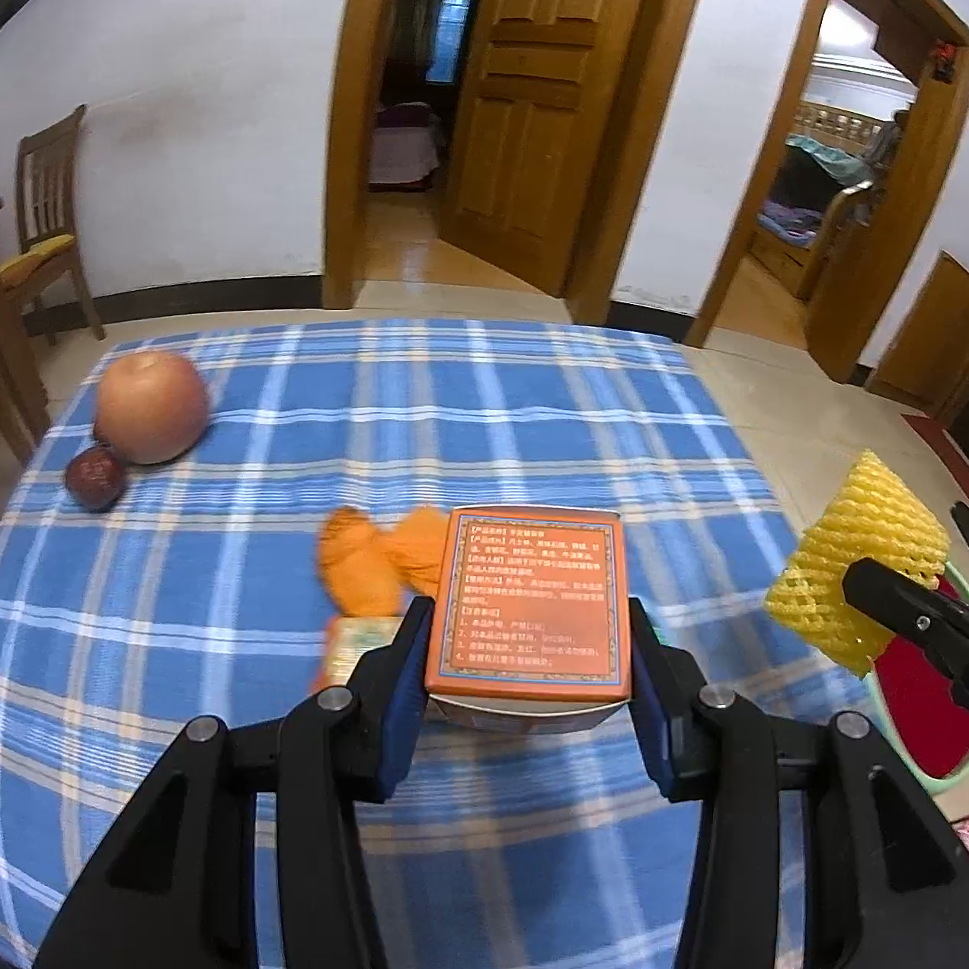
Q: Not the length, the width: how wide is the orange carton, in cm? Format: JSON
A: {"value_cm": 4.3}
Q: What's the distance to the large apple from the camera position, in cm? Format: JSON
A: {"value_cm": 19.2}
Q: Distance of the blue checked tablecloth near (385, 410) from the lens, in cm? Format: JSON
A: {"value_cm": 28.7}
